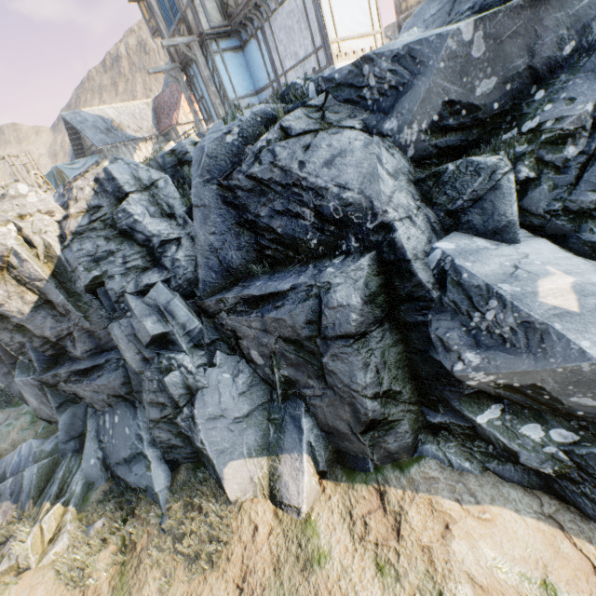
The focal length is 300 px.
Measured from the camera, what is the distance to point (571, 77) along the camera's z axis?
17.9ft

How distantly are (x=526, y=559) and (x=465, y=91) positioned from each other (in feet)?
28.1

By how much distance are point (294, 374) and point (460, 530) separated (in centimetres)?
429

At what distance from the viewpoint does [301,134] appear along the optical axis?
6.29m

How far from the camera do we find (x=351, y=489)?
21.5 ft

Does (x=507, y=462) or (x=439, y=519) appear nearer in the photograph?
(x=439, y=519)

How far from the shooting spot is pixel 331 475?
22.6 ft

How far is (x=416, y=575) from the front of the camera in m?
5.28

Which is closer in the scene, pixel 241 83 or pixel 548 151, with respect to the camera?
pixel 548 151

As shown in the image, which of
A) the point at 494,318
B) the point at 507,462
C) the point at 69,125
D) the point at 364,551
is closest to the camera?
the point at 494,318

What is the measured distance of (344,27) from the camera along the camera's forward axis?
33.7 feet

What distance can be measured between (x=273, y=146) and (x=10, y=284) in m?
7.63

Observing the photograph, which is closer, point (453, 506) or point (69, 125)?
point (453, 506)

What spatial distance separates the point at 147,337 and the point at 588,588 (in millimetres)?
9397

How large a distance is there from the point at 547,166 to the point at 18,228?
1206 cm

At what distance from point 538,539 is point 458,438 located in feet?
6.37

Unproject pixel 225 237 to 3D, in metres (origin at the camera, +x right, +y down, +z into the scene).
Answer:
(-1.79, -1.51, 7.38)

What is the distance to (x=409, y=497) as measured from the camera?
6141mm

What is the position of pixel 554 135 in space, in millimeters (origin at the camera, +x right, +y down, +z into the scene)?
(4789, -3033, 5562)

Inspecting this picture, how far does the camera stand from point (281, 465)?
684 centimetres

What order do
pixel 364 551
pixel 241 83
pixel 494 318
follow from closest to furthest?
pixel 494 318 < pixel 364 551 < pixel 241 83

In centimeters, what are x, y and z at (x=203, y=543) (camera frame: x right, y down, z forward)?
(-206, 535, 650)

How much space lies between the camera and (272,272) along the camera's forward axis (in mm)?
7008
